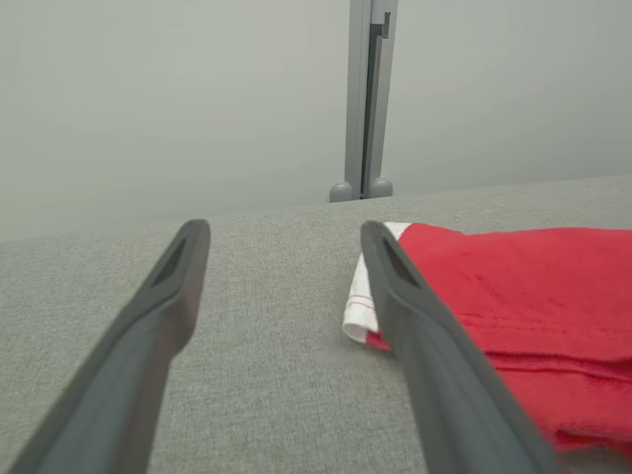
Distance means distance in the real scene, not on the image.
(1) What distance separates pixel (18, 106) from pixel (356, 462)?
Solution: Roughly 606 millimeters in a straight line.
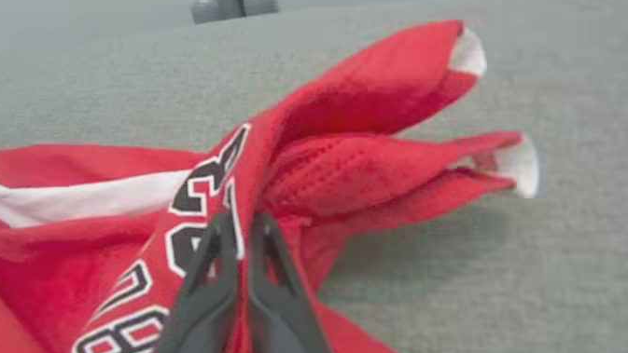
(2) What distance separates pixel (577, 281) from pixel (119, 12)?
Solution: Roughly 602 millimeters in a straight line.
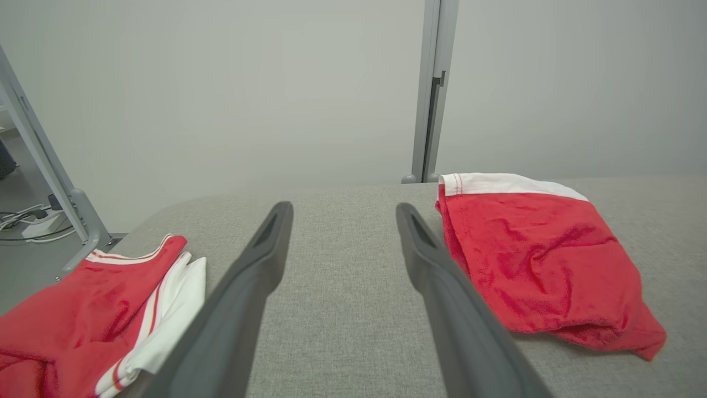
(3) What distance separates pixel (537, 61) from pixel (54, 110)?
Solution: Roughly 1148 millimeters in a straight line.
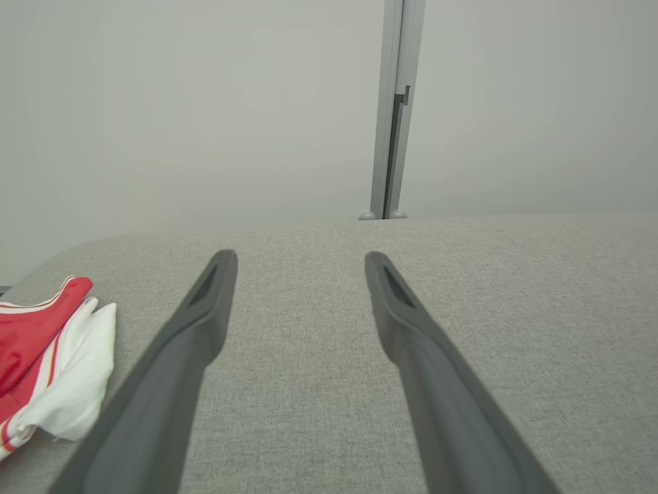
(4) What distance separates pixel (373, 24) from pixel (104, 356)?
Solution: Roughly 615 millimeters in a straight line.
